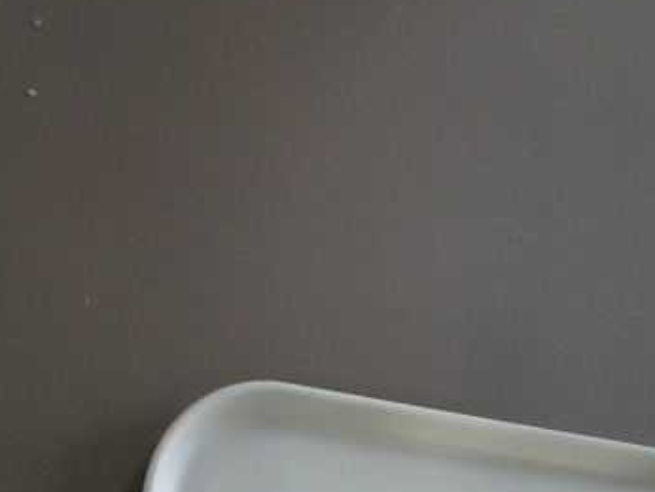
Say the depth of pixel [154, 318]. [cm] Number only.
26.9
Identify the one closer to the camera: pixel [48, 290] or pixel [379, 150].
pixel [48, 290]
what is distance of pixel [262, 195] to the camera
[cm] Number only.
29.4
